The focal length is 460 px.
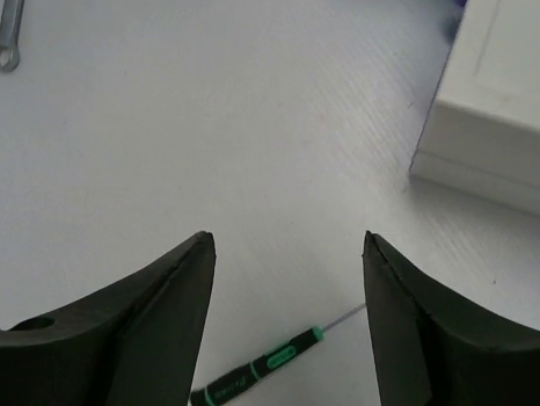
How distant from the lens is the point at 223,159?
333 mm

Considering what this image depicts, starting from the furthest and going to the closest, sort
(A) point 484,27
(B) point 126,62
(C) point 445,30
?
(B) point 126,62 → (C) point 445,30 → (A) point 484,27

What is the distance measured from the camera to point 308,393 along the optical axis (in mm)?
303

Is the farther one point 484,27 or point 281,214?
point 281,214

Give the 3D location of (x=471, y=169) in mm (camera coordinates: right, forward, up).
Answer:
(103, 224, 17)

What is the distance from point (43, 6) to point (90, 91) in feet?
0.295

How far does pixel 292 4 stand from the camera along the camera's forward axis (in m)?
0.333

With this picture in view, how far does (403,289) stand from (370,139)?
0.228 meters

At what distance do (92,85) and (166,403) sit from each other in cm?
31.7

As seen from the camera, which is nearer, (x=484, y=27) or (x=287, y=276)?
(x=484, y=27)

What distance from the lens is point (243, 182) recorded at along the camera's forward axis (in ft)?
1.076

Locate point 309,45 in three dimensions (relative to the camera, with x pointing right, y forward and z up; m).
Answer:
(0.029, 0.326, 0.114)

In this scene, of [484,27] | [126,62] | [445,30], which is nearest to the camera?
[484,27]

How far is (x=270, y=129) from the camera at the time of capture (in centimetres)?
32.7

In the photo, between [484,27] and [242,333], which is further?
[242,333]

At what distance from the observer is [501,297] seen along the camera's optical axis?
280mm

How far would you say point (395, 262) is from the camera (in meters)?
0.112

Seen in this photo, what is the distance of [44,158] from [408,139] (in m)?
0.279

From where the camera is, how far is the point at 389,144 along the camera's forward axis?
306mm

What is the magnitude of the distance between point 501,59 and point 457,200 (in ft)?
0.535

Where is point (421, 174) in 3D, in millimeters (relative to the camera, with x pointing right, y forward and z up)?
(97, 283, 18)

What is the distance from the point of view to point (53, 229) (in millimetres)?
360

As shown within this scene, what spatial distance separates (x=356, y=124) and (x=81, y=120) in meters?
0.213
